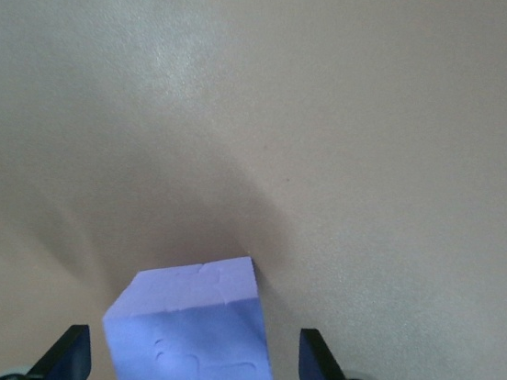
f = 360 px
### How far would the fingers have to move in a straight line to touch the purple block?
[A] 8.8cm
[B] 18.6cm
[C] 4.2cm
[C]

